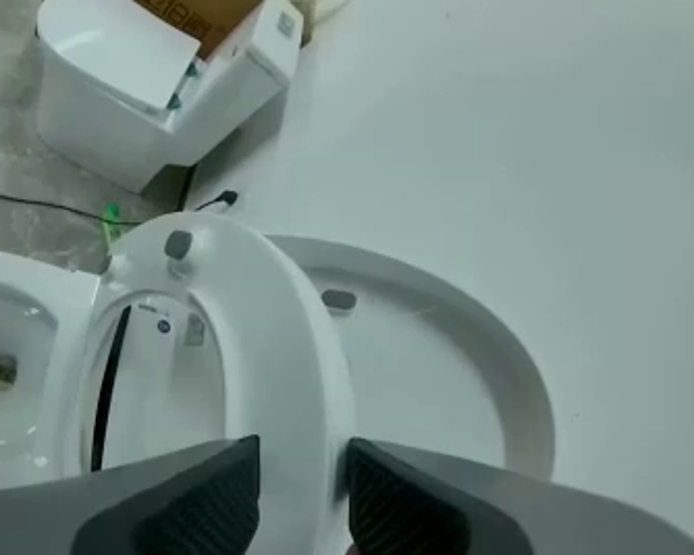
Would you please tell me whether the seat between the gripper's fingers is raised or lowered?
Raised
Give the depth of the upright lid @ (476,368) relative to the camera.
about 9.8 in
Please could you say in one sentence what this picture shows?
The picture shows a two-fingered gripper at a white toilet seat, with a second white toilet in the background.
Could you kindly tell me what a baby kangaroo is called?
A joey
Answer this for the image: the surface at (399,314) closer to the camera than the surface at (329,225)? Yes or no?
yes
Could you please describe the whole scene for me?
A gripper with dark, ridged fingertips is positioned at the raised seat of a white toilet, with its lid behind the seat. Another white toilet stands in the background on a grey floor, near a brown cardboard box. A pale, plain surface fills much of the right side.
